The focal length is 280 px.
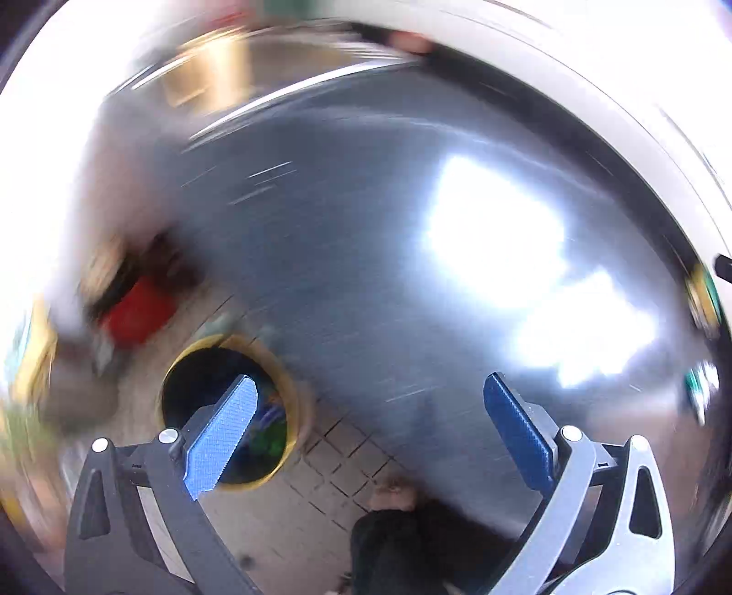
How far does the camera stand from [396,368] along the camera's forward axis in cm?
17.9

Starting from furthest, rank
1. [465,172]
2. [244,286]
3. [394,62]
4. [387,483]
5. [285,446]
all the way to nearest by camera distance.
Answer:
[387,483] > [285,446] > [394,62] > [465,172] > [244,286]

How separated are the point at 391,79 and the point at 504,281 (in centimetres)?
36.3

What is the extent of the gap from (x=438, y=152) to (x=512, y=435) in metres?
0.283

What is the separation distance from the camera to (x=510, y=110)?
0.373 metres

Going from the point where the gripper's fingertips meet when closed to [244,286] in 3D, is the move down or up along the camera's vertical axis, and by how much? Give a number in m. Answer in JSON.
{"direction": "up", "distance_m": 0.045}

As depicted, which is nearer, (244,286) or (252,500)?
(244,286)

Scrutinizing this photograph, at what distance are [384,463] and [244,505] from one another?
0.493 meters

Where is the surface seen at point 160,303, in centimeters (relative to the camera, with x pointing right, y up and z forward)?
(-75.3, -1.1, 81.8)

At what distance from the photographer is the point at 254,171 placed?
23.1 cm

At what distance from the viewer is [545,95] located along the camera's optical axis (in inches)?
12.62

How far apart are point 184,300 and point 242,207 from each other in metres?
1.007

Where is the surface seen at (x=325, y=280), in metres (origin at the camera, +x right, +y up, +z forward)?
(-0.030, 0.014, 0.195)

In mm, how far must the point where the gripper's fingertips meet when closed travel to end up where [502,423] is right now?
65

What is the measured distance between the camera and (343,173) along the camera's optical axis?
0.240m

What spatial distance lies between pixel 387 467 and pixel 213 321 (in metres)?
0.808

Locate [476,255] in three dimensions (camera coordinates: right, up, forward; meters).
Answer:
(0.090, 0.038, 0.222)

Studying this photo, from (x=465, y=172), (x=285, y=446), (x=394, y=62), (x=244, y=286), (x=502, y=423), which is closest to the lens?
(x=502, y=423)

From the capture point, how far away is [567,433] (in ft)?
0.209

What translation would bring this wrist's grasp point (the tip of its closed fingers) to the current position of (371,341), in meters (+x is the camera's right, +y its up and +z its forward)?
(0.002, 0.008, 0.052)

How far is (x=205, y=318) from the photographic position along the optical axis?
3.139ft

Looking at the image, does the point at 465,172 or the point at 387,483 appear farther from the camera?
the point at 387,483

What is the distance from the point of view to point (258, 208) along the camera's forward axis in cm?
21.4

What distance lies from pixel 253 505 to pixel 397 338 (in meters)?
0.898

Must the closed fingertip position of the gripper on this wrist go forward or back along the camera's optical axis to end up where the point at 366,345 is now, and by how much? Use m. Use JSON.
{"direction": "forward", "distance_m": 0.051}

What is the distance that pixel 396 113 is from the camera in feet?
0.972

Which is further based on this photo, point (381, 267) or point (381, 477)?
point (381, 477)
